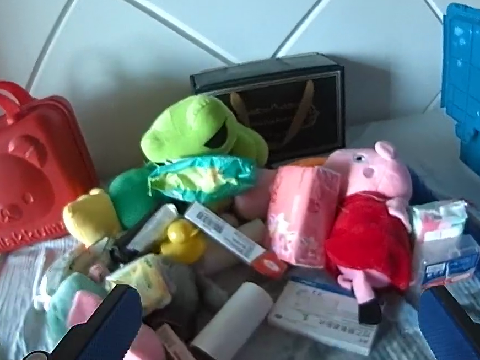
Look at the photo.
Would a coin placed midway between the soft pink pig plush at (368,243) and the green frog plush at (200,124) be on the left of the green frog plush at (200,124) in the photo?
Answer: No.
After a horizontal flip of the picture, would the green frog plush at (200,124) sit further to the right or left than the soft pink pig plush at (368,243)?
Answer: Right.
